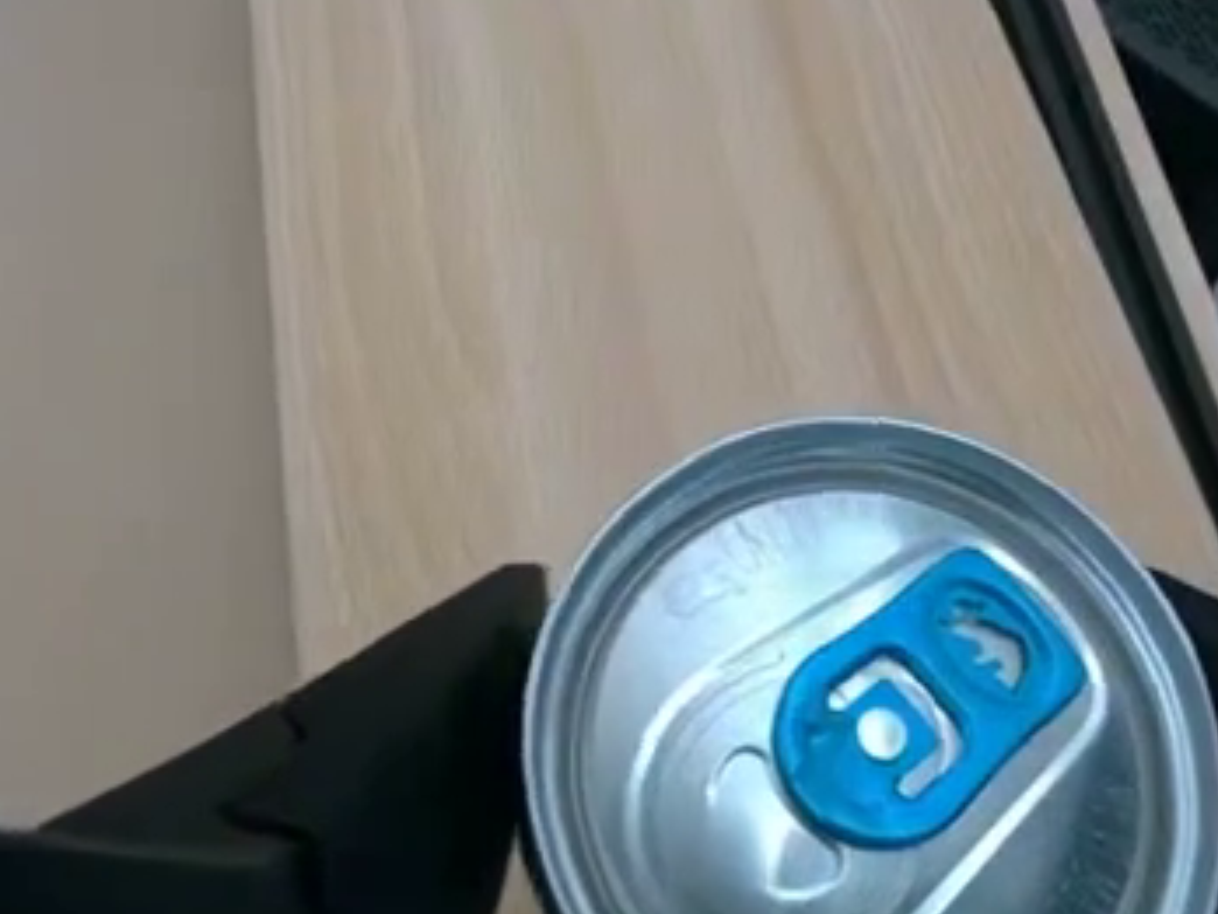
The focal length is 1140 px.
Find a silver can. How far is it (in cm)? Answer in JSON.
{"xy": [876, 765], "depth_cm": 8.5}
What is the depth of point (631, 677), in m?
0.089
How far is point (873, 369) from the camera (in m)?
0.270
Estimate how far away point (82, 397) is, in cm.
28.5
